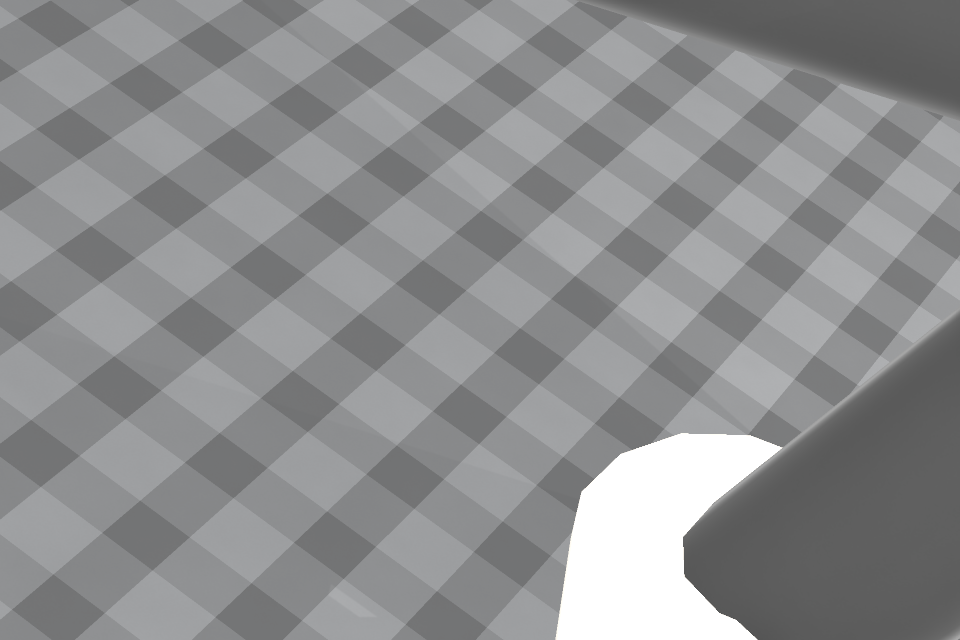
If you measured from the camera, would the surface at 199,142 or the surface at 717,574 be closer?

The surface at 717,574 is nearer.

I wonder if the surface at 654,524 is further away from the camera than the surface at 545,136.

No.

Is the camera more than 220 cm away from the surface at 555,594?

No.

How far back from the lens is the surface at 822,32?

Estimated at 59.0 cm.

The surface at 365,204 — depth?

The depth is 104.5 cm.

